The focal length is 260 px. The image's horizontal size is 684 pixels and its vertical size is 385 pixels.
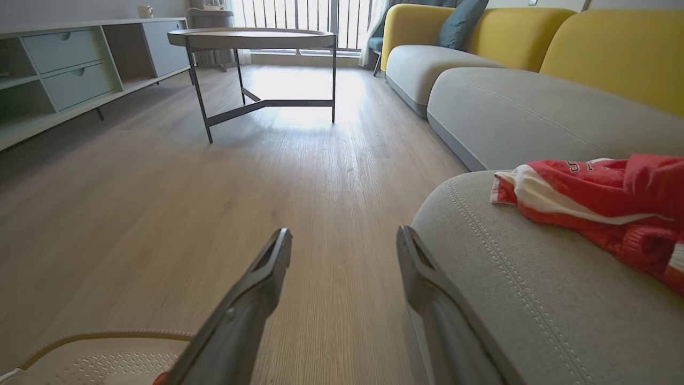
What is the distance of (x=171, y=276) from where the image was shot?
0.639m

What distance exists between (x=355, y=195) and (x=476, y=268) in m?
0.675

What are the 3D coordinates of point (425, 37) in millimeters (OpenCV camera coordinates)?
(777, -1409, 2395)

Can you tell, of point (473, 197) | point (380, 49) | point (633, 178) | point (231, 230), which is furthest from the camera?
point (380, 49)

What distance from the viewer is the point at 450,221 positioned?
1.177ft

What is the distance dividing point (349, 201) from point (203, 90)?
72.32 inches

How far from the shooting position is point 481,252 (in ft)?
0.970

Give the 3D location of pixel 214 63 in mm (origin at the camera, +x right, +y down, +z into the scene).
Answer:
(-1393, -1418, 2920)

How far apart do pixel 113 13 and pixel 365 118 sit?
1944 millimetres

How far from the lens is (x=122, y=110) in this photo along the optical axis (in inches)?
64.80

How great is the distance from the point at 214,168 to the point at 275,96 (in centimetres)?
111.4

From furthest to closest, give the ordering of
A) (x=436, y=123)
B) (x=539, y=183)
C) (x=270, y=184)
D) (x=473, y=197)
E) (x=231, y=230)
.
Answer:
(x=436, y=123) > (x=270, y=184) > (x=231, y=230) > (x=473, y=197) > (x=539, y=183)

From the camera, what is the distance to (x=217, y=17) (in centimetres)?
266.2

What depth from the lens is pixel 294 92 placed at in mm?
2134

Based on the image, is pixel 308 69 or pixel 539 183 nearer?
pixel 539 183

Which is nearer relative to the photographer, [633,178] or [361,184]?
[633,178]

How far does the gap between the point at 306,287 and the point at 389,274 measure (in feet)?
0.686

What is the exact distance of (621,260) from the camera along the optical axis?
0.232 meters

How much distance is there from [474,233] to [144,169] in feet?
3.981

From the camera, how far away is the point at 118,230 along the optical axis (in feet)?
2.506

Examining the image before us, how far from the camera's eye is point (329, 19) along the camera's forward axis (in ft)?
10.573

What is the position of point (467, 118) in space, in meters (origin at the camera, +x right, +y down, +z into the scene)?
(0.520, -0.295, 1.073)

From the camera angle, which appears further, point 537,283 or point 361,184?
point 361,184
